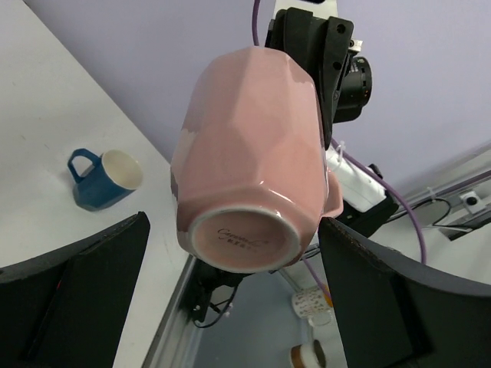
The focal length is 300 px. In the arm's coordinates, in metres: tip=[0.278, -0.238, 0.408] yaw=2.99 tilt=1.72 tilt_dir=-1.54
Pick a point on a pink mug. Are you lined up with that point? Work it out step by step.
Pink mug: pixel (249, 187)
Where the gripper would land if lowered straight down: (232, 221)
Offset right in the picture: about -0.025 m (measured in the arm's xy plane; from this camera angle, the point appears right of the landing spot)
Offset up in the picture: about -0.023 m (measured in the arm's xy plane; from this camera angle, the point appears above the landing spot)
Picture right, in the arm's axes = (cos(yaw), sin(yaw)) = (cos(2.99), sin(2.99)) = (-0.989, 0.151)
Picture up, in the arm's axes = (-sin(yaw), cos(yaw)) = (-0.151, -0.989)
Move = offset right * picture right + offset up * picture up = -0.025 * (-0.989, 0.151) + (-0.023) * (-0.151, -0.989) = (0.028, 0.019) m
New position = tip + move = (0.278, -0.238) + (0.028, 0.019) = (0.306, -0.219) m
Distance to move = sqrt(0.028^2 + 0.019^2) = 0.034 m
Lined up (within 0.02 m)? 0.034 >= 0.02, so no
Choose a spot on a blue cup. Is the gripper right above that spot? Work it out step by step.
Blue cup: pixel (101, 192)
Where the gripper would land if lowered straight down: (232, 221)
Offset right in the picture: about 0.011 m (measured in the arm's xy plane; from this camera angle, the point appears left of the landing spot)
Offset up in the picture: about 0.287 m
Picture right, in the arm's axes = (cos(yaw), sin(yaw)) = (cos(2.99), sin(2.99)) = (-0.989, 0.151)
Picture up, in the arm's axes = (-sin(yaw), cos(yaw)) = (-0.151, -0.989)
Move = offset right * picture right + offset up * picture up = 0.011 * (-0.989, 0.151) + 0.287 * (-0.151, -0.989) = (-0.054, -0.282) m
New position = tip + move = (0.278, -0.238) + (-0.054, -0.282) = (0.224, -0.520) m
Distance to move = sqrt((-0.054)^2 + (-0.282)^2) = 0.287 m
Lined up (within 0.02 m)? 0.287 >= 0.02, so no
